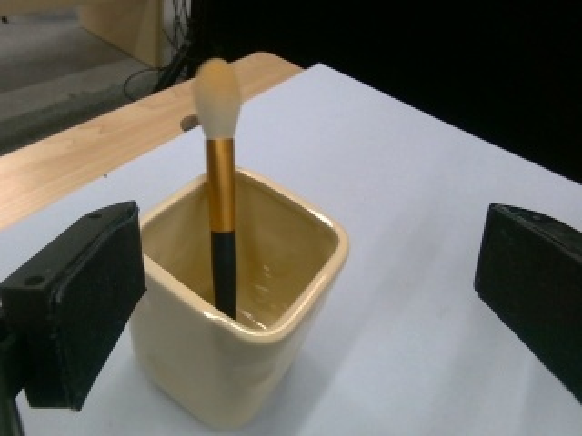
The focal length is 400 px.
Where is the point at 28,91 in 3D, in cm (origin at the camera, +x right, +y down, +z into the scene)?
(-104.5, -50.3, 150.4)

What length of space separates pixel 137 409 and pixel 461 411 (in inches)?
8.05

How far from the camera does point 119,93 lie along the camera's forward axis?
1.635 meters

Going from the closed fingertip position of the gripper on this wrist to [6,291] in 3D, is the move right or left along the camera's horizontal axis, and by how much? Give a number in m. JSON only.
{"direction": "left", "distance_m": 0.049}

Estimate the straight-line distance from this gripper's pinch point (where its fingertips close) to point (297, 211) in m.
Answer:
0.091

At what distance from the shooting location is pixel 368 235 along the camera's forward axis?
1.188 ft

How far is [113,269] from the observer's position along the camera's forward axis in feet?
0.269

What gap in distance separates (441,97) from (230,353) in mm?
970

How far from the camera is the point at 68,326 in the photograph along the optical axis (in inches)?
2.56

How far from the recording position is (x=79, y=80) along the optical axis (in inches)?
64.42

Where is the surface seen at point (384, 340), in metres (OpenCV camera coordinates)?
(0.067, 0.089, 0.288)

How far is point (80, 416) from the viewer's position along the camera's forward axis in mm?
207

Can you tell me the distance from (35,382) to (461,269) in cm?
35.2

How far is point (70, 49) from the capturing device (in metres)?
1.792

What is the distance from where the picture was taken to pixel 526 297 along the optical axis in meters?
0.075

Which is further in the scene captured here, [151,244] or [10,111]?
[10,111]

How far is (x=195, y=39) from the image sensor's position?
4.778 ft

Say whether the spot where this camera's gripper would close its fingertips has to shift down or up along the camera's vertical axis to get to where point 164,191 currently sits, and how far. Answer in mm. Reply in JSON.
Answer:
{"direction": "up", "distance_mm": 25}

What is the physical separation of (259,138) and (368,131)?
0.144 metres

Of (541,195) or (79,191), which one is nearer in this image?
(79,191)

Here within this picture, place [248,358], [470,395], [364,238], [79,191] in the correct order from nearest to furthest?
[248,358]
[470,395]
[79,191]
[364,238]

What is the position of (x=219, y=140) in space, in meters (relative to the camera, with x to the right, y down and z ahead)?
(-0.035, -0.037, 0.189)

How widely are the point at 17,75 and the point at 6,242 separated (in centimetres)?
170.6

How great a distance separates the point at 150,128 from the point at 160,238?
0.944 feet

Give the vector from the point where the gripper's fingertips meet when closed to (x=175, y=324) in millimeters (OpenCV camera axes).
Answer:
(-51, 42, 48)

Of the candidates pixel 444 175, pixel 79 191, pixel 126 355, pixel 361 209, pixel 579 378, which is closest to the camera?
pixel 579 378
